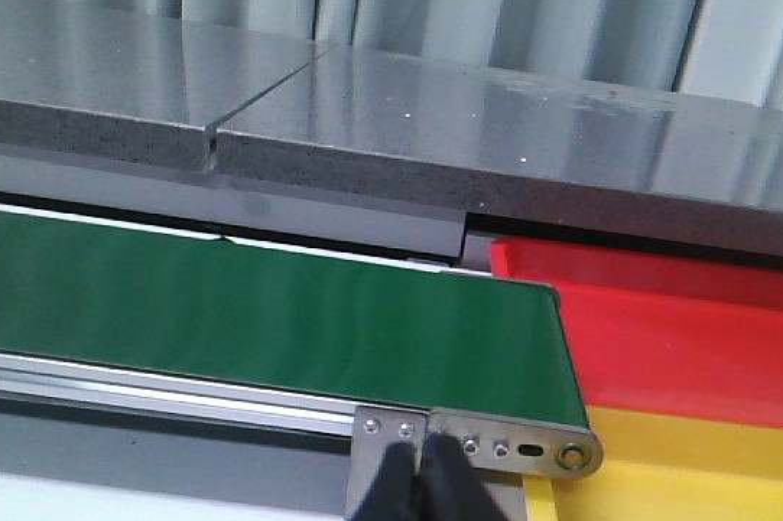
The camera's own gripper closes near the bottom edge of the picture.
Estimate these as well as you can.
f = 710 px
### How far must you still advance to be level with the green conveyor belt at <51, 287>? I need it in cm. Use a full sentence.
In the gripper's forward direction, the gap from the tips to the green conveyor belt at <51, 287> measures 25.7 cm.

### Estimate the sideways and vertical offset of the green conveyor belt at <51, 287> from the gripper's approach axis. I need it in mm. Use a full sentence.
The alignment correction needed for the green conveyor belt at <51, 287> in the gripper's frame is 198 mm left and 55 mm down.

